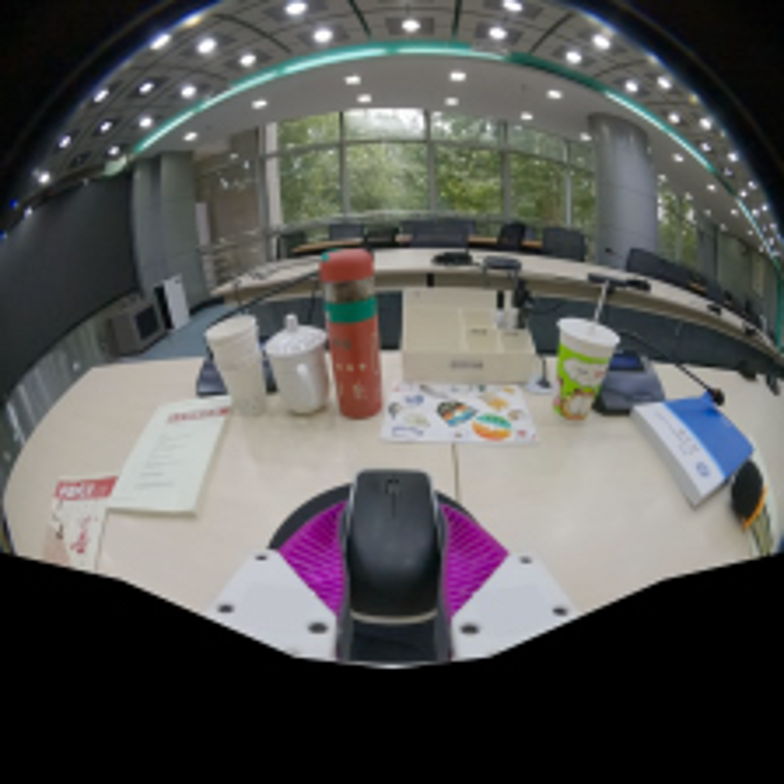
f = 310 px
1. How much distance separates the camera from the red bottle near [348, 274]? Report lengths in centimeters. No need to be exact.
Roughly 33 cm from the viewpoint.
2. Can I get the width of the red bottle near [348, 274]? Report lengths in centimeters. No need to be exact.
Close to 6 cm.
